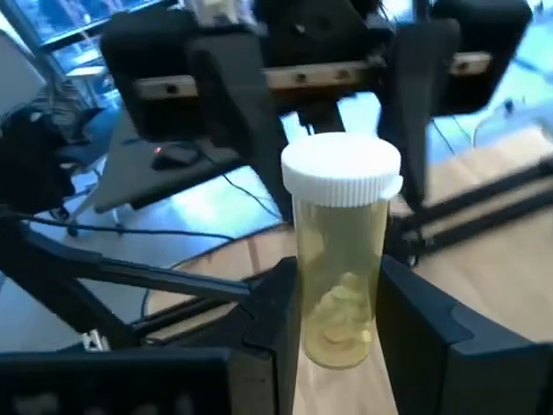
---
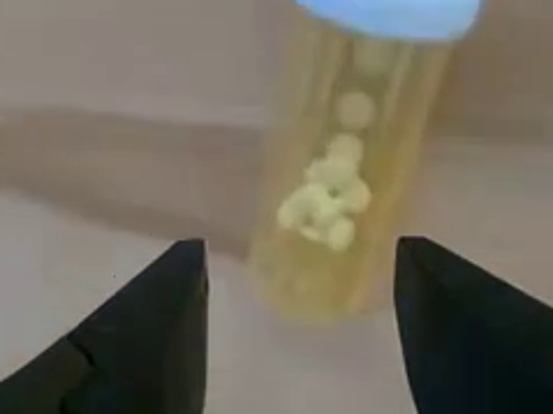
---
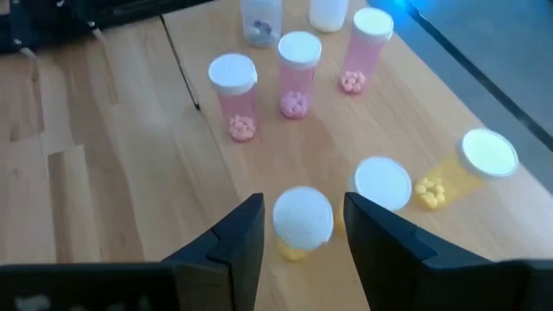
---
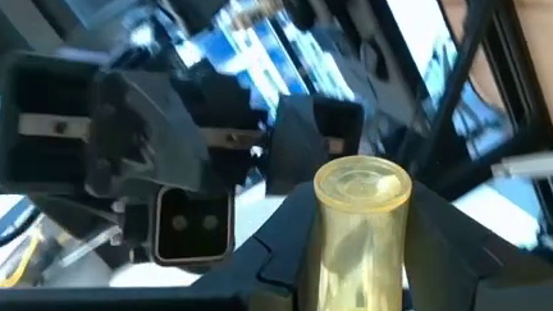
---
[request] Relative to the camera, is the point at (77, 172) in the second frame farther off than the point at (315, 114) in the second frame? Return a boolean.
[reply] true
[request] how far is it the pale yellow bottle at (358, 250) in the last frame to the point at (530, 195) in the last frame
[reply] about 72.2 cm
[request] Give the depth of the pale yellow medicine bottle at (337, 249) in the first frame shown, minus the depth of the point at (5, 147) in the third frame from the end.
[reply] -7.5 cm
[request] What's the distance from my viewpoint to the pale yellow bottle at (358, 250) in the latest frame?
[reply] about 8.9 cm
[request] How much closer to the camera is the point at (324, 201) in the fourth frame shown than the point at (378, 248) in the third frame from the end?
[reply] 4.8 cm
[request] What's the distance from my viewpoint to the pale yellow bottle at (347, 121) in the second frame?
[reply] about 12.0 cm
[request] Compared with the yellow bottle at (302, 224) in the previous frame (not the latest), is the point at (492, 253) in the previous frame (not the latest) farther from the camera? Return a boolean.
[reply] true
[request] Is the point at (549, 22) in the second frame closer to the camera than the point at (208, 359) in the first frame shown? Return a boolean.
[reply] false
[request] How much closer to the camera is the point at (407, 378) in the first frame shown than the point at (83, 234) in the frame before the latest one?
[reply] 24.3 cm
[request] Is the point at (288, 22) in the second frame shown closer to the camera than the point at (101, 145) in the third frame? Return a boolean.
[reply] true
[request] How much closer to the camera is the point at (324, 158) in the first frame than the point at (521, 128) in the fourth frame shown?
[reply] 47.1 cm
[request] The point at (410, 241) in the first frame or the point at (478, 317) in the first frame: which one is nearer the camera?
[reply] the point at (478, 317) in the first frame
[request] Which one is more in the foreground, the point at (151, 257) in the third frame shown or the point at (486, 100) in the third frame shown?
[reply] the point at (151, 257) in the third frame shown
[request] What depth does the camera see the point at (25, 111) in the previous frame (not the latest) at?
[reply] about 39.4 cm
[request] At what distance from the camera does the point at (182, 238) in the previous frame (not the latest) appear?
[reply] about 32.0 cm
